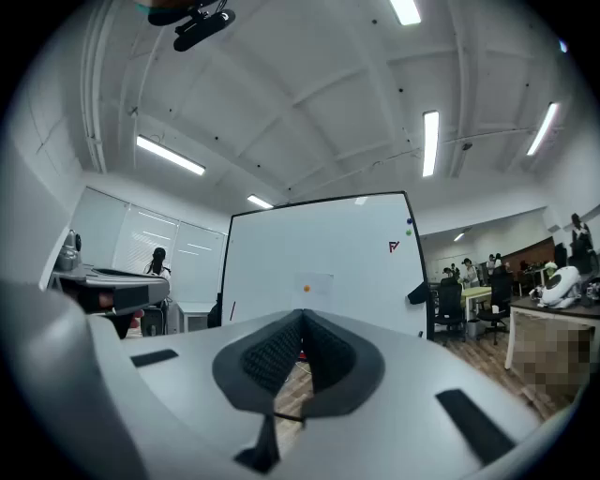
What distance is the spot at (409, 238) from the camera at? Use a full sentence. From where the picture was taken, the spot at (409, 238) is about 0.663m away.
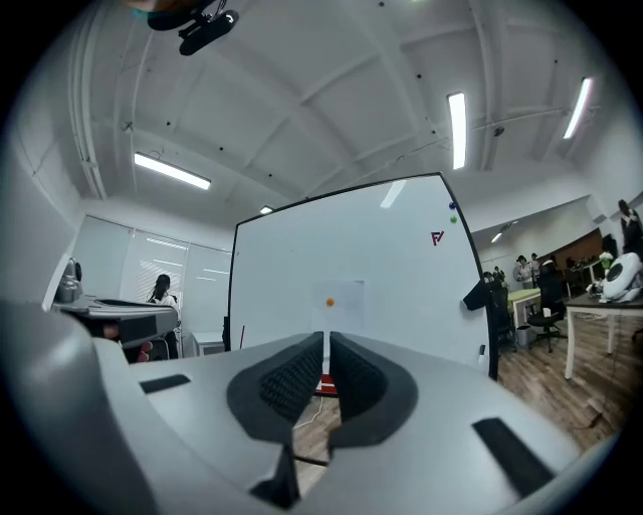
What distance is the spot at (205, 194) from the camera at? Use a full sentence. From where the picture was taken, the spot at (205, 194) is about 2.974m away.
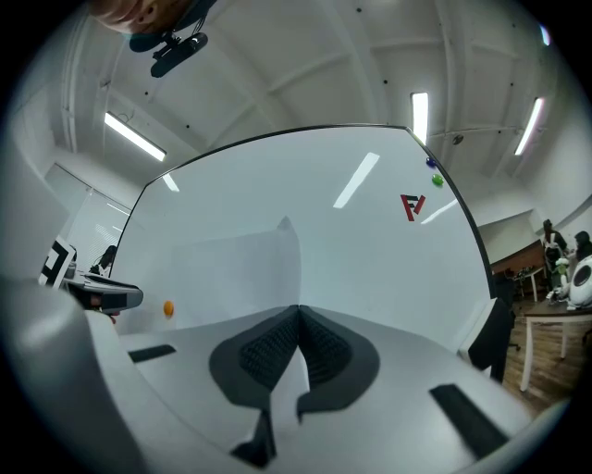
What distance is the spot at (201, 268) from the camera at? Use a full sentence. From where the picture was taken, the spot at (201, 268) is about 0.230m away.
